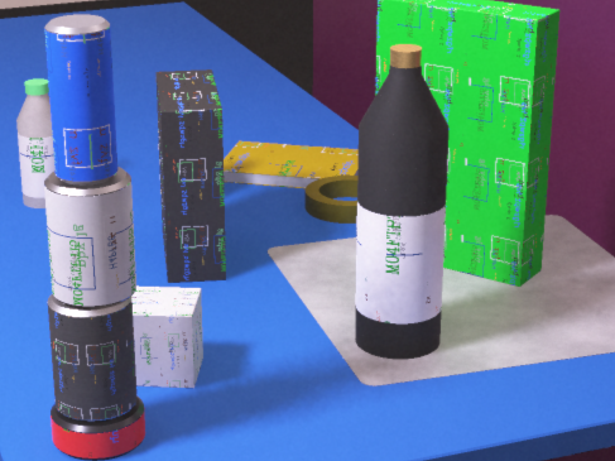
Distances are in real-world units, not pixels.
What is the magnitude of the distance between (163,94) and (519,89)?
0.394 meters

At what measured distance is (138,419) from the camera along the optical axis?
1280 mm

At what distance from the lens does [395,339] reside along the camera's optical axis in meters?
1.447

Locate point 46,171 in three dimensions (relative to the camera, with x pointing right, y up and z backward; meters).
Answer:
(-0.335, 0.076, -1.830)

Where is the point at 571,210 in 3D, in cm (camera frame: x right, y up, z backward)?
(39.5, 3.0, -216.9)

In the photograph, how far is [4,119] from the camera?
7.223 feet

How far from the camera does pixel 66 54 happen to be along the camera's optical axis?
1.146 m

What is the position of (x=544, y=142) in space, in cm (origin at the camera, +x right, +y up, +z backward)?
(26.1, 9.7, -159.0)

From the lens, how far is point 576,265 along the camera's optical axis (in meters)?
1.677

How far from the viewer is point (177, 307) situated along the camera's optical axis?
138.5 cm

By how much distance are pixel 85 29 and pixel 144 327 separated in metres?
0.345

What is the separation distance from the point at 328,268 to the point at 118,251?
1.620 ft

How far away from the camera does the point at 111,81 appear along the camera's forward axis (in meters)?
1.177

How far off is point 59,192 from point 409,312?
1.354 ft

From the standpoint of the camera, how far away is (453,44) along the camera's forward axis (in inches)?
61.80

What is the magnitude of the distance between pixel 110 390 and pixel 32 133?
25.26 inches

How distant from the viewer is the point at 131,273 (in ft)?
4.053
